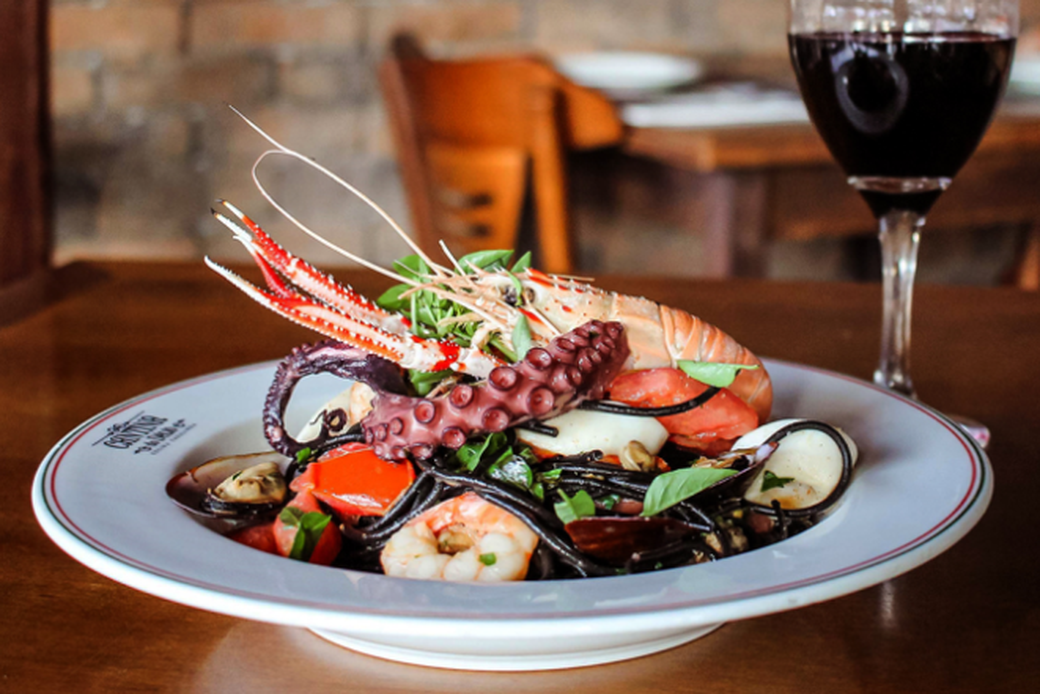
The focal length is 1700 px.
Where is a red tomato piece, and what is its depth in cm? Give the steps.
Pixel: (693, 420)
Endpoints: (614, 380), (749, 430)
Apparent size = sqrt((749 - 614)^2 + (430 - 380)^2) = 144 px
True size: about 4.9 cm
Distance = focal length * true size / apparent size = 1700 * 4.9 / 144 = 57.8 cm
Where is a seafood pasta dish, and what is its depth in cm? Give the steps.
Pixel: (507, 425)
Endpoints: (191, 463), (851, 463)
Apparent size = 851 - 191 = 660 px
True size: about 21.2 cm
Distance = focal length * true size / apparent size = 1700 * 21.2 / 660 = 54.6 cm
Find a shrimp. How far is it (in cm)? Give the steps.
Pixel: (461, 543)
Endpoints: (383, 550), (537, 538)
Apparent size = sqrt((537 - 383)^2 + (550 - 538)^2) = 154 px
True size: about 4.6 cm
Distance = focal length * true size / apparent size = 1700 * 4.6 / 154 = 50.8 cm
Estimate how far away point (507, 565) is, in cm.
48.7
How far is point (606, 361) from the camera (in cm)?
54.8
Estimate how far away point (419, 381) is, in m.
0.577
